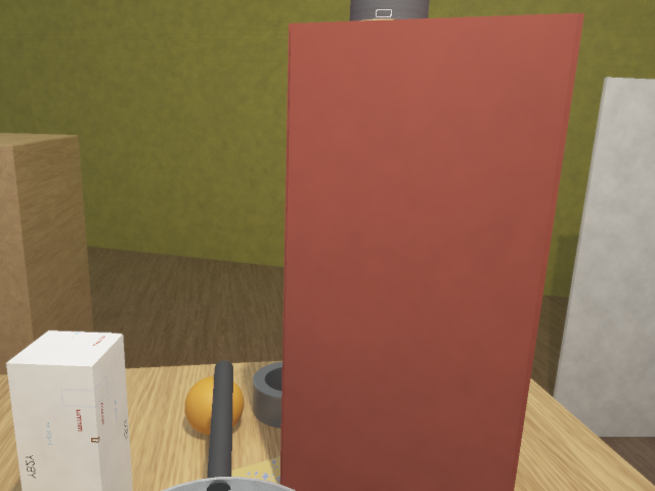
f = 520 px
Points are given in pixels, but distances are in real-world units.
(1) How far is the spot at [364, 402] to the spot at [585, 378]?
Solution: 1.460 metres
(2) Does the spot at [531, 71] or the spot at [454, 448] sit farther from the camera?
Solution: the spot at [454, 448]
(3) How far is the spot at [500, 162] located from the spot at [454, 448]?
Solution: 0.274 metres
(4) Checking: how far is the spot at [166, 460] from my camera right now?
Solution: 0.649 metres
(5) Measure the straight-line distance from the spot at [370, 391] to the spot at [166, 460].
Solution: 0.306 metres
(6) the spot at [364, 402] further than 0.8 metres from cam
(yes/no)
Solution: no
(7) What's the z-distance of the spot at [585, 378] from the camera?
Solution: 1.704 metres
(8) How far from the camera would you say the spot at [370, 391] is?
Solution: 0.519 metres
